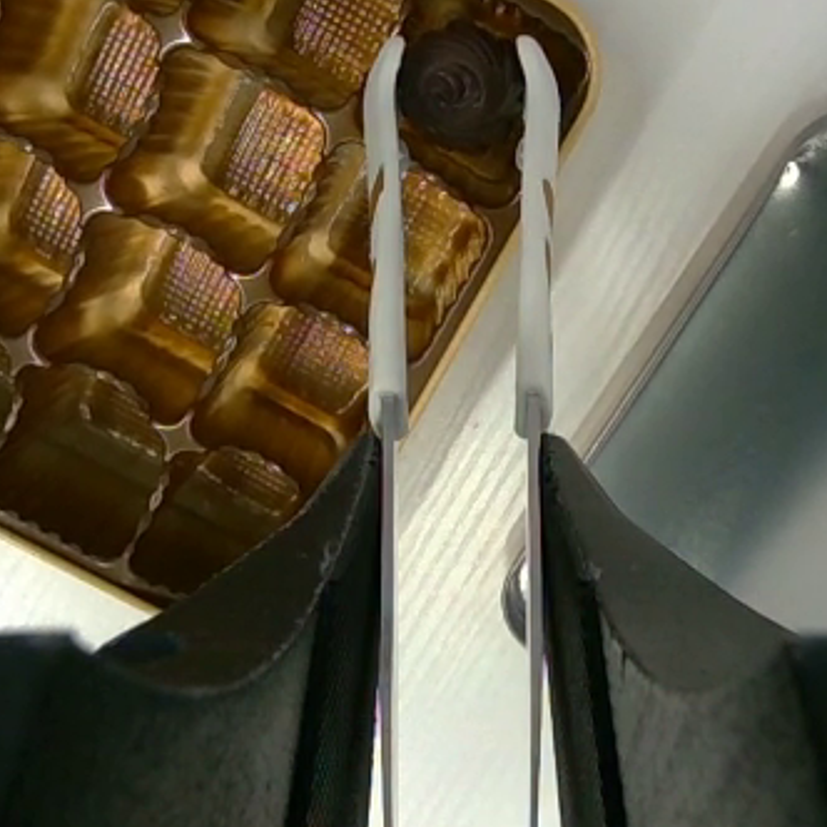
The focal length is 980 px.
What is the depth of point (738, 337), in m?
0.28
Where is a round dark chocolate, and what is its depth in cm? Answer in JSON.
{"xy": [459, 85], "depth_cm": 20.8}
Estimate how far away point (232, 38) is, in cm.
23.8
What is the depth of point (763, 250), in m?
0.27
